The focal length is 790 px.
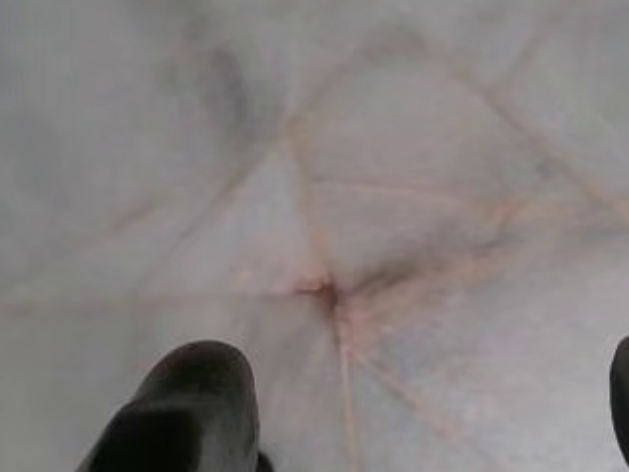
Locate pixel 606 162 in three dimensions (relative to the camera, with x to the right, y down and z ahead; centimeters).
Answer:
(25.4, -6.3, 67.8)

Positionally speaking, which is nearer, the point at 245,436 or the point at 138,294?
the point at 245,436

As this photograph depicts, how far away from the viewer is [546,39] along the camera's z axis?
0.702m

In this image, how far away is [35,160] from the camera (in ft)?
2.300

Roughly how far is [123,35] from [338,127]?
0.683 ft

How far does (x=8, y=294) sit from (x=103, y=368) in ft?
0.343

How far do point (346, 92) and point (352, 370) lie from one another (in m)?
0.242

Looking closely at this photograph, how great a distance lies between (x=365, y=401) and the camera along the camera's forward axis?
2.118ft

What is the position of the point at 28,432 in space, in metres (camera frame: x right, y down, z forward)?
(-0.240, 0.165, 0.653)

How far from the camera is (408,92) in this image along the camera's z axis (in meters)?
0.697

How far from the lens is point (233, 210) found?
682 mm

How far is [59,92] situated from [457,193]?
0.359 m

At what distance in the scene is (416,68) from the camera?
701mm

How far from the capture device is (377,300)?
662mm

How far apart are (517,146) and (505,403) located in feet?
0.728

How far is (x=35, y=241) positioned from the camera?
2.251 feet

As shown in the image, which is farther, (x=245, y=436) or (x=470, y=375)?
(x=470, y=375)

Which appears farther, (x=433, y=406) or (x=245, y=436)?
(x=433, y=406)

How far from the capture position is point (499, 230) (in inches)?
26.38

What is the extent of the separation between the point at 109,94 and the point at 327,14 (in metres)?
0.204

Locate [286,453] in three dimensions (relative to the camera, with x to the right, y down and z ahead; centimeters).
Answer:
(-2.4, 18.2, 64.0)
